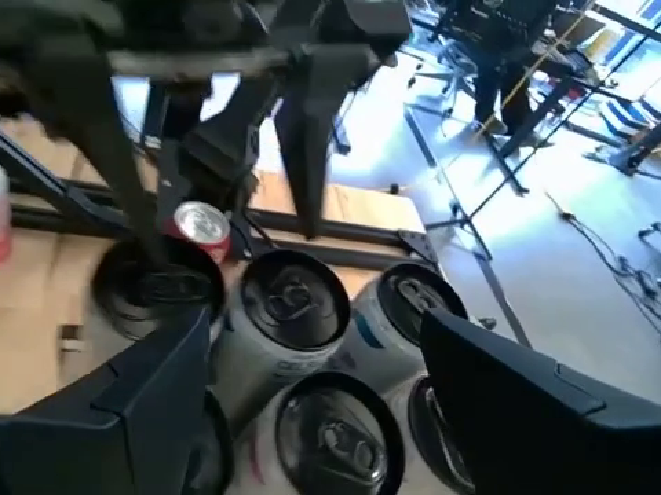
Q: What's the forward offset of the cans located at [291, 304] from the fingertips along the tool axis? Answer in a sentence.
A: It's 79 millimetres.
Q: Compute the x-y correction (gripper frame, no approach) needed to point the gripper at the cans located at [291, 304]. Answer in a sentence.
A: The gripper should go 8 millimetres to the left and 37 millimetres down.
